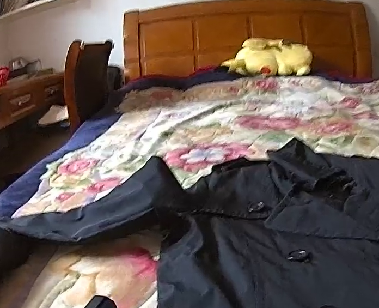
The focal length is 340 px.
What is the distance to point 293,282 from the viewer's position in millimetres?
292

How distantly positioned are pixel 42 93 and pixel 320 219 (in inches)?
65.96

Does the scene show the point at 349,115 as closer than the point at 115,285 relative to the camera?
No

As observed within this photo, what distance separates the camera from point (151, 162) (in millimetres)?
470

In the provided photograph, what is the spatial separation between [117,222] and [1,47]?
198.8cm

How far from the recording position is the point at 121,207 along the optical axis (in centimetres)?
44.3

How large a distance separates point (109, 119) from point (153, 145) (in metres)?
0.471

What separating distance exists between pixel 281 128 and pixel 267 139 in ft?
0.484

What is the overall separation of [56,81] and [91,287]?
1741 mm

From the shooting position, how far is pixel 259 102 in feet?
4.300

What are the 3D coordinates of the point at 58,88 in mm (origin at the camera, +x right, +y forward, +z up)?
(-775, 1857, 399)

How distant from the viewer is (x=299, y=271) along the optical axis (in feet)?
1.008

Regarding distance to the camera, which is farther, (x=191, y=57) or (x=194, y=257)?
(x=191, y=57)

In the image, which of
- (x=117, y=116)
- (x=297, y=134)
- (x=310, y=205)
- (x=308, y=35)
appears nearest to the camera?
(x=310, y=205)

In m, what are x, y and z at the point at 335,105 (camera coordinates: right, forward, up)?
(0.533, 1.166, 0.193)

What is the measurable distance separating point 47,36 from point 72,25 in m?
0.189

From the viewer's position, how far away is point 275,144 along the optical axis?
762mm

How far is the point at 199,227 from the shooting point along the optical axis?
39.1 cm

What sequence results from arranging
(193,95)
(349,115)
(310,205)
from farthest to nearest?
(193,95) → (349,115) → (310,205)

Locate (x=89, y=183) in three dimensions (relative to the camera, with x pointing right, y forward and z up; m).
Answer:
(-0.206, 0.667, -0.054)

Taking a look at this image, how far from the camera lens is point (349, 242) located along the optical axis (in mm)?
347

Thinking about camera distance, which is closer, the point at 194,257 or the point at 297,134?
the point at 194,257

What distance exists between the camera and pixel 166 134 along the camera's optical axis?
0.931 meters
